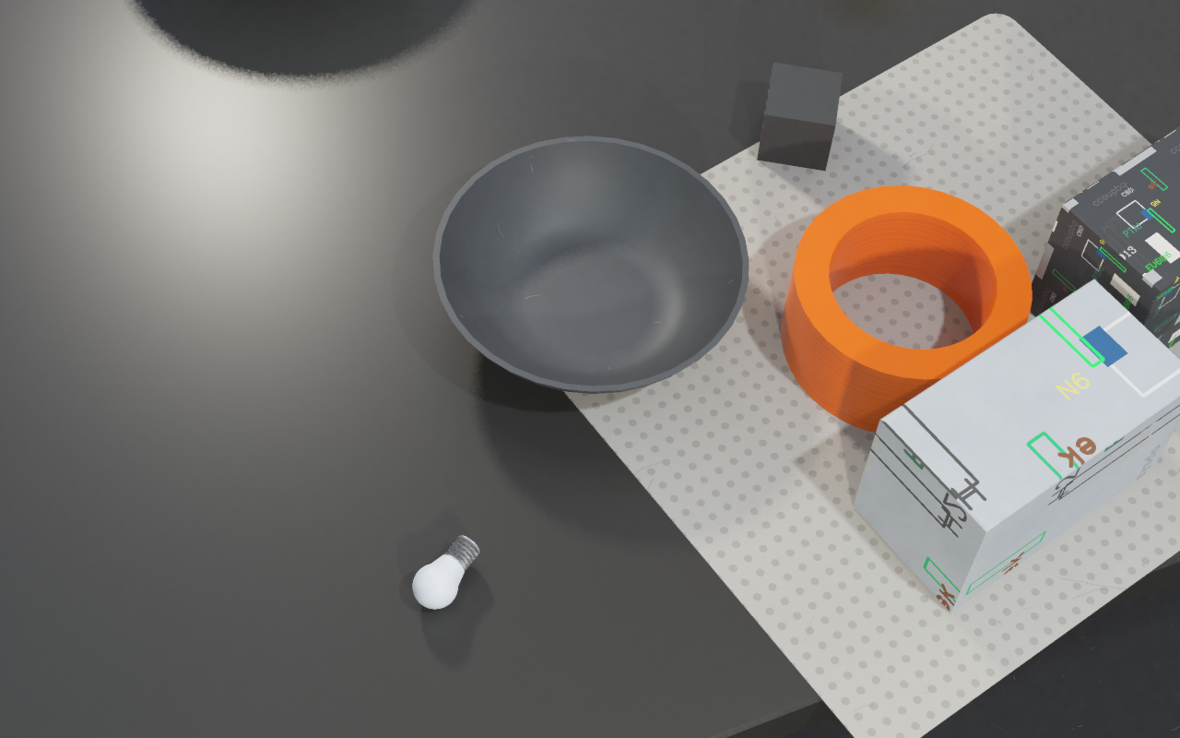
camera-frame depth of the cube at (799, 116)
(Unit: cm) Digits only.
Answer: 95.4
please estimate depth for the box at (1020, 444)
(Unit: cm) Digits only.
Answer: 81.0
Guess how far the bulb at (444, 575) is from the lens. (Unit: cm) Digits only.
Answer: 82.9
